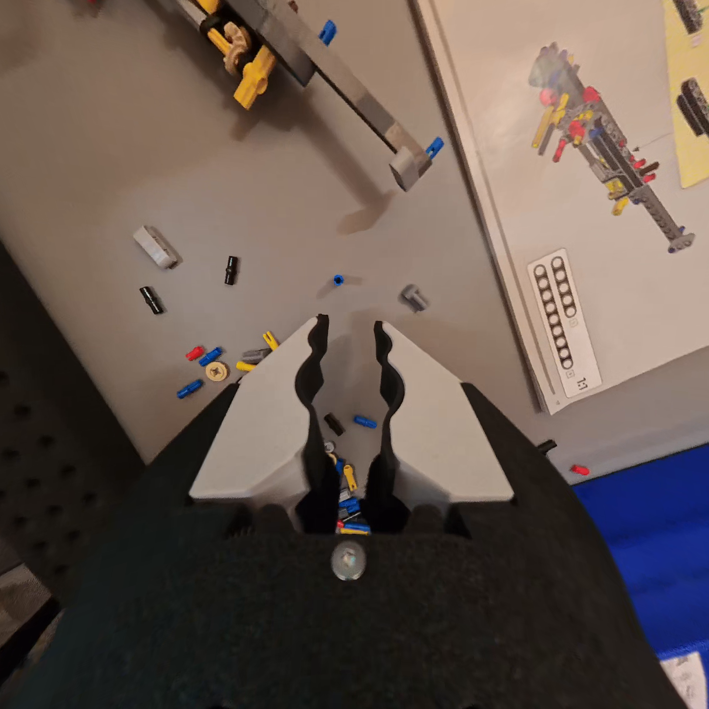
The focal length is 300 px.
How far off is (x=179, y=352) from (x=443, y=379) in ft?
0.540

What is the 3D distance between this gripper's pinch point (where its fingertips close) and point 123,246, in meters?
0.138

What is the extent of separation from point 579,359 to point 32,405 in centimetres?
33.3

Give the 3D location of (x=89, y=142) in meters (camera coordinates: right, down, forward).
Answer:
(-0.137, -0.110, 0.154)

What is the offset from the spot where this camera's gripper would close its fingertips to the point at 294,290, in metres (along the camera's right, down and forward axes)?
(-0.035, -0.024, 0.027)

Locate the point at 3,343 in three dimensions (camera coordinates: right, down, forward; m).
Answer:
(-0.191, -0.006, 0.162)

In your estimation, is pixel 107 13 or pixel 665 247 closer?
pixel 107 13

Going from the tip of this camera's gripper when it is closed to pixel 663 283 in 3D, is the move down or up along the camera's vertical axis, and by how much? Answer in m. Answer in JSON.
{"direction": "up", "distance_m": 0.028}

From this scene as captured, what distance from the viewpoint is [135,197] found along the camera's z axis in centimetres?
16.2

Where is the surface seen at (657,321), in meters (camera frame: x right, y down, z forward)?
(0.193, -0.021, 0.189)

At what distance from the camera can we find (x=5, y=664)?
15.70 inches

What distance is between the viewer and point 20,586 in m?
1.088

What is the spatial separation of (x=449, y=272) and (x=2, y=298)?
0.249 metres

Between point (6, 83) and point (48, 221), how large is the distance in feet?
0.205

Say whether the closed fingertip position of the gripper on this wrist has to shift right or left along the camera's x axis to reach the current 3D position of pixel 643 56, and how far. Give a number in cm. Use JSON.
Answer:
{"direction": "right", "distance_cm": 14.6}

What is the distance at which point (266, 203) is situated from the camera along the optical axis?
0.166m

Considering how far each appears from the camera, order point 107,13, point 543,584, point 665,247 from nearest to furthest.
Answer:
point 543,584
point 107,13
point 665,247

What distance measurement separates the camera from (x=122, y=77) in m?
0.147

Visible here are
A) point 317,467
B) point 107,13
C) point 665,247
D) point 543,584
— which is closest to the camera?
point 543,584

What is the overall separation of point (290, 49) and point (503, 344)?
18.5 centimetres

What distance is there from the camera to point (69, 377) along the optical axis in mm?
177

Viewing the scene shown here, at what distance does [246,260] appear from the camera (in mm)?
173

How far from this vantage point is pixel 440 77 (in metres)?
0.150

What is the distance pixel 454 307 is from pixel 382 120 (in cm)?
10.5

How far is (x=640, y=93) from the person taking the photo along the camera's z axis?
0.507 feet

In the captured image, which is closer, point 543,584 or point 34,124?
point 543,584
